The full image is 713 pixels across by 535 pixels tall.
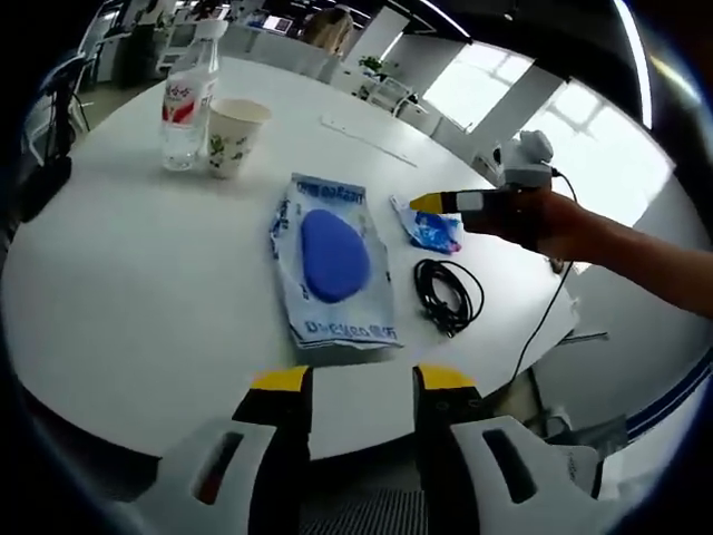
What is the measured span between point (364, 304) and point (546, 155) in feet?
0.865

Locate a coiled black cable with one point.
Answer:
(449, 295)

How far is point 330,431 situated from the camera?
14.2 cm

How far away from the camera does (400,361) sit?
0.214 meters

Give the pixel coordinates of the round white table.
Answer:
[134, 279]

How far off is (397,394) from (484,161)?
2751 mm

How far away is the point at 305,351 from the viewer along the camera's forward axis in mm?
173

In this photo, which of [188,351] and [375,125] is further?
[375,125]

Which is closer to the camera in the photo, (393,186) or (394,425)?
(394,425)

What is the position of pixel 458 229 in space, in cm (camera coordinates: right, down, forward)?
(18.0, -7.0, 42.0)

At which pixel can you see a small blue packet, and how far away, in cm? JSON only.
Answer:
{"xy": [429, 229], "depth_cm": 38.4}

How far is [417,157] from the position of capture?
68.3cm

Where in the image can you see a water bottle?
(184, 95)

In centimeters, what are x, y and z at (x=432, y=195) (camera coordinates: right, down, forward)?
(8.2, -8.4, 26.6)

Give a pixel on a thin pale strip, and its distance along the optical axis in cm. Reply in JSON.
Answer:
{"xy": [368, 139], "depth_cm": 54.1}

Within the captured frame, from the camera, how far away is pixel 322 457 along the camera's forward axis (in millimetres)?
127

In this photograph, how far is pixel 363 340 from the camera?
0.184 m

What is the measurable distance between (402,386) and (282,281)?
0.144 m

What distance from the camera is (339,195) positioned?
0.286 m

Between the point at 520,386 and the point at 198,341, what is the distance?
238.2 centimetres

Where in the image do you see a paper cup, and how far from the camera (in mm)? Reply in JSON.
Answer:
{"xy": [236, 136], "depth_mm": 184}

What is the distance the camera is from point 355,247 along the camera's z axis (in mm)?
256

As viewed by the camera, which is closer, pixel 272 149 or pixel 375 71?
pixel 272 149
